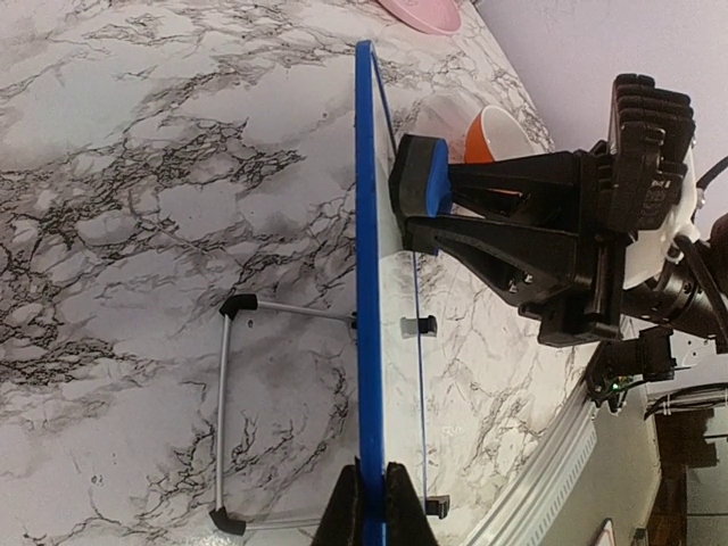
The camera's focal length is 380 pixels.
Query: From this vantage point, how far off is the point at 631,507?
Result: about 22.5 inches
Query: From this vantage point, how far off is the point at 116,280?
Result: about 7.9 inches
Query: From this vantage point, how far off is the point at 139,108?
Result: about 8.9 inches
Query: From this vantage point, how far off is the point at 88,261?
Result: about 7.5 inches
Query: From this vantage point, how far off is the point at 431,490?
Result: about 11.7 inches
Query: From this vantage point, how far off is the point at 651,421?
Result: about 27.9 inches
Query: how far away is the point at 513,513 from the camera in this shot
Result: about 13.9 inches
